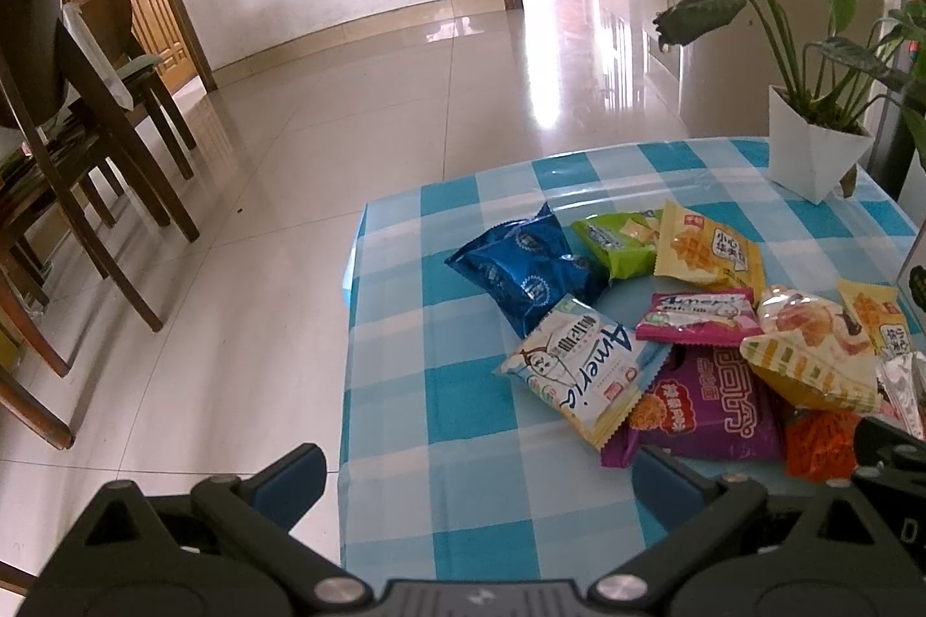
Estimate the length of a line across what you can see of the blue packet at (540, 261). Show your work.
Actual size ≈ 6.7 cm
Edges: (495, 302), (567, 238)
Size in the image = √((567 - 495)² + (302 - 238)²) = 96 px
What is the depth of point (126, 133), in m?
0.80
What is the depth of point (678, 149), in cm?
43.0
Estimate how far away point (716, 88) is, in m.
0.79
